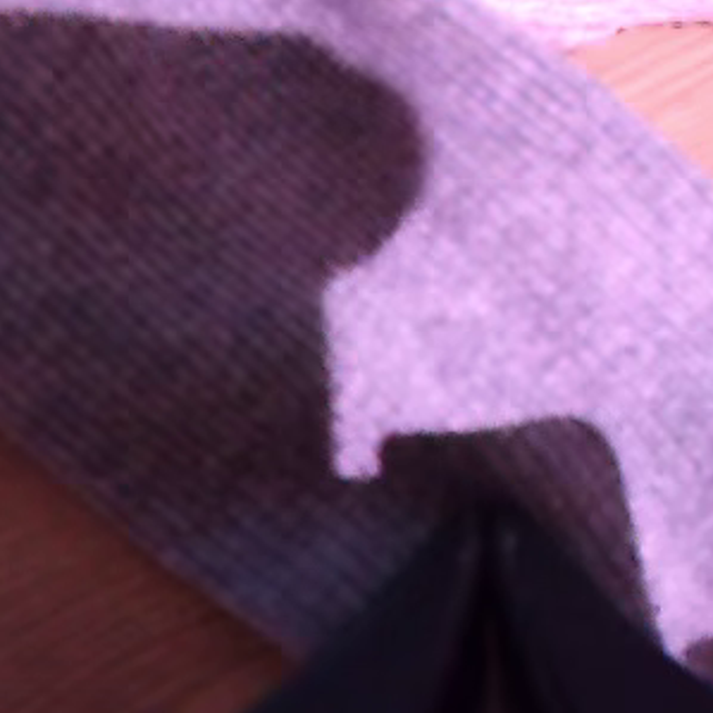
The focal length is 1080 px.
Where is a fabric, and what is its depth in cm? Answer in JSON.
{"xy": [246, 220], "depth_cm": 13.0}
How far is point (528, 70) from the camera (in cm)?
13.5
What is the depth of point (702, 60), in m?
0.153
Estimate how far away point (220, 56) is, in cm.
13.1
